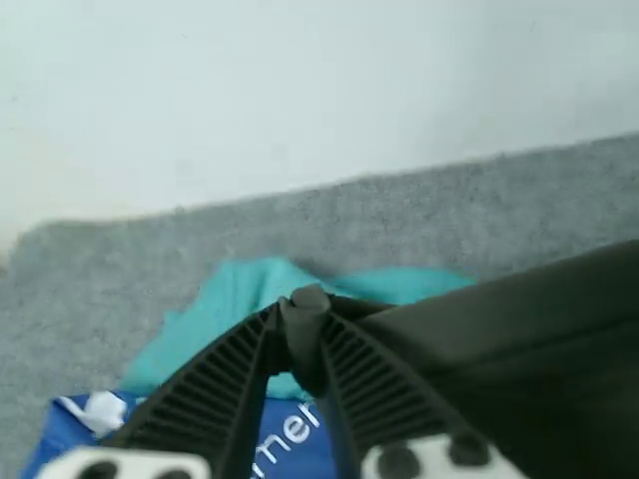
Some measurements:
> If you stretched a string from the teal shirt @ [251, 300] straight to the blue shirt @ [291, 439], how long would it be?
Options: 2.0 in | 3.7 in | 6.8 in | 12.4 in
3.7 in
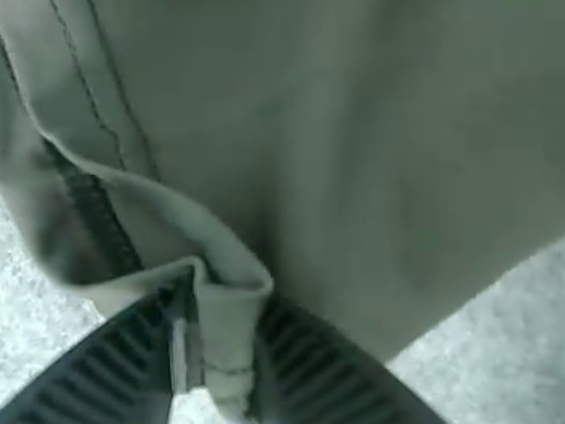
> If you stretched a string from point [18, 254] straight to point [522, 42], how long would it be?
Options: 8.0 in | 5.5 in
5.5 in
